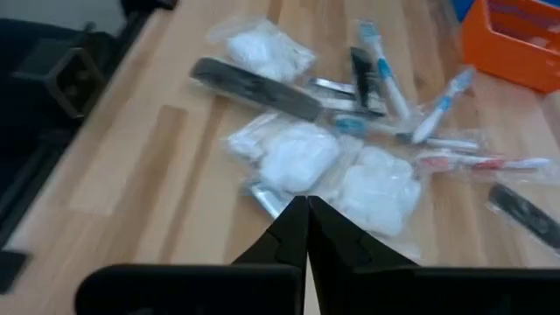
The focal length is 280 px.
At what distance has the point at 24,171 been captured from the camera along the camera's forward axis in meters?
0.21

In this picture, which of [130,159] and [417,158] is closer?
[130,159]

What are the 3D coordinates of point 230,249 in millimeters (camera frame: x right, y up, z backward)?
(-37, -68, -212)

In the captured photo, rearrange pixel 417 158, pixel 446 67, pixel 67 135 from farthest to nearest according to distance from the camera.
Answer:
1. pixel 446 67
2. pixel 417 158
3. pixel 67 135

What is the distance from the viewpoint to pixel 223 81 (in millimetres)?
266

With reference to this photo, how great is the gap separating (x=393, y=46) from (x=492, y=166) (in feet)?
0.62

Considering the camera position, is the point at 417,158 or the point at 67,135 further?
the point at 417,158

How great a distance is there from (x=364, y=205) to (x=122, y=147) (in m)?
0.21

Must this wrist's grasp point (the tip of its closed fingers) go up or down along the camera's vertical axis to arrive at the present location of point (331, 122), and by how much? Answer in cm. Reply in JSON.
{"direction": "up", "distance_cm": 5.5}

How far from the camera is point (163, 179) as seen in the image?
0.23m

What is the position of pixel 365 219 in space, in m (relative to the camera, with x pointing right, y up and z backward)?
(0.069, -0.048, -0.228)

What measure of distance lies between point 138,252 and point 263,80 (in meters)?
0.18

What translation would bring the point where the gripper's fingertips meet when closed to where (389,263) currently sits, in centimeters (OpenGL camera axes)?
(1.2, -0.3, 5.0)

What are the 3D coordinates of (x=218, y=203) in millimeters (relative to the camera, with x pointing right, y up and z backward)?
(-49, -36, -228)

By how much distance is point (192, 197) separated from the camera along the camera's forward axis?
0.23 m

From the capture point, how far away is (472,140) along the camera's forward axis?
1.030 feet

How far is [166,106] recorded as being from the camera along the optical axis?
0.871ft

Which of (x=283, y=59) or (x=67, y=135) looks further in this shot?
(x=283, y=59)

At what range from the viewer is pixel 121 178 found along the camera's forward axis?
22.4cm

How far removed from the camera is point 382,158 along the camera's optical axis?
25.6cm

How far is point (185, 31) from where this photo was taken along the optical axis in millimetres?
320

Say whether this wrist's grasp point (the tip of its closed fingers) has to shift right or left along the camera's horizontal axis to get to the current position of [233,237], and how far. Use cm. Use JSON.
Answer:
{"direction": "left", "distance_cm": 4.6}

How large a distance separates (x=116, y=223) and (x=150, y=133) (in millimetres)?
81

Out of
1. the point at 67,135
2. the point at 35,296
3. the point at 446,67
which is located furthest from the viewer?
the point at 446,67

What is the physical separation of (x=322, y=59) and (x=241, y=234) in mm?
228

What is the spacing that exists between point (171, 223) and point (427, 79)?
0.34 meters

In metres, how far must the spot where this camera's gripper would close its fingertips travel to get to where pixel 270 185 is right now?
0.12
